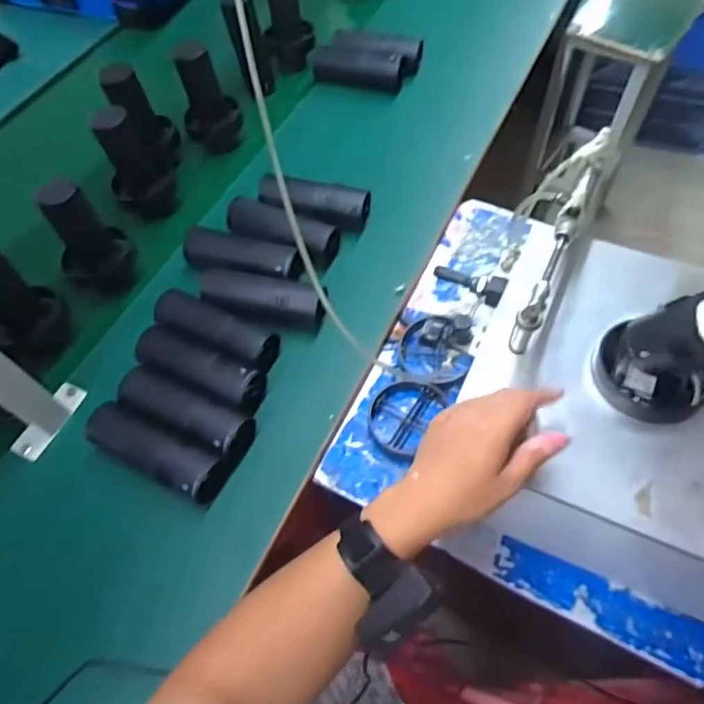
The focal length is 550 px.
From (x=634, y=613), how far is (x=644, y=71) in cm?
115.1

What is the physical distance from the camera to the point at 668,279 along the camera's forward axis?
563 millimetres

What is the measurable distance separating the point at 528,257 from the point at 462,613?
678 millimetres

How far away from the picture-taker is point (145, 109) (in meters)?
0.848

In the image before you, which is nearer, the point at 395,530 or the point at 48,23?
the point at 395,530

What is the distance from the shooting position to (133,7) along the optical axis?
1.126 m

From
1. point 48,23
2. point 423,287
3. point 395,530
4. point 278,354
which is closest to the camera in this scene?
point 395,530

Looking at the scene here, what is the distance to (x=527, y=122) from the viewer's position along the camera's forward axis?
4.557 ft

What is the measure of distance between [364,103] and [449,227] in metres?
0.335

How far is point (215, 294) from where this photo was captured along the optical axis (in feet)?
2.361

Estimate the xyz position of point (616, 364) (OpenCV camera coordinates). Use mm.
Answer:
(241, 11, 496)

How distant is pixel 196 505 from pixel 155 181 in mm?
537

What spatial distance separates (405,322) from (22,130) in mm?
826

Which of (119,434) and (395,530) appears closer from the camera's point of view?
(395,530)

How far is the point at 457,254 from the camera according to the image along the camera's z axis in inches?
31.73

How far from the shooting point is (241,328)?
0.679m

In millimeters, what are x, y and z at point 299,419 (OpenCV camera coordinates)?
(-63, 81, 657)

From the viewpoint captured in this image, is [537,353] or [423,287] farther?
[423,287]

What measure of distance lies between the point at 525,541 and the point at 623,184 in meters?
1.516

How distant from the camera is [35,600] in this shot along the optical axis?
2.387 ft

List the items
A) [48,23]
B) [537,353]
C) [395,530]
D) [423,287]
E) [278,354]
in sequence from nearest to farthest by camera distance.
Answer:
1. [395,530]
2. [537,353]
3. [278,354]
4. [423,287]
5. [48,23]

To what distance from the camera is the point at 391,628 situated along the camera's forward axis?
1.315 feet

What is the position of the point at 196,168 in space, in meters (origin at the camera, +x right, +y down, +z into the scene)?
(-0.265, -0.313, 0.929)
